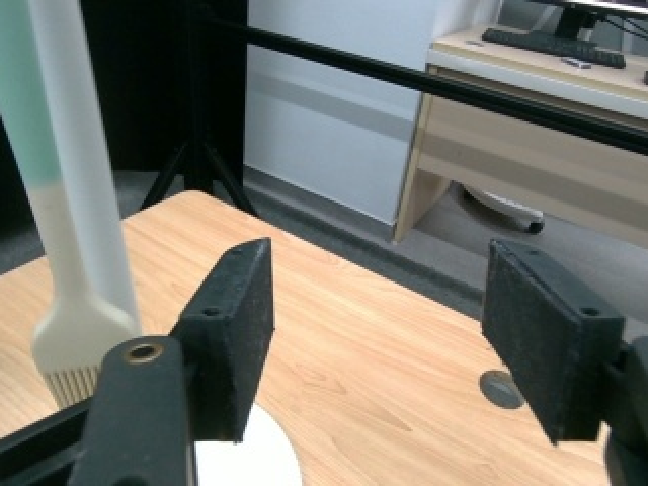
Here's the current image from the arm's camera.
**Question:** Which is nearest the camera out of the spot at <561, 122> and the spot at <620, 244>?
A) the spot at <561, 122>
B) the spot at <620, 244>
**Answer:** A) the spot at <561, 122>

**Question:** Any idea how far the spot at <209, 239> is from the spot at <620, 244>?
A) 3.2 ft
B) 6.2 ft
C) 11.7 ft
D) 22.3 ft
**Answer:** B) 6.2 ft

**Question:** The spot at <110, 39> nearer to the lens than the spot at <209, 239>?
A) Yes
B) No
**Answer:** B) No

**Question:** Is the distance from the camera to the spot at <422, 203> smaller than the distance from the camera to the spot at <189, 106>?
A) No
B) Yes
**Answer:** A) No

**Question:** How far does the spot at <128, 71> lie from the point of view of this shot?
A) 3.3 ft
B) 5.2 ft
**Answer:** B) 5.2 ft

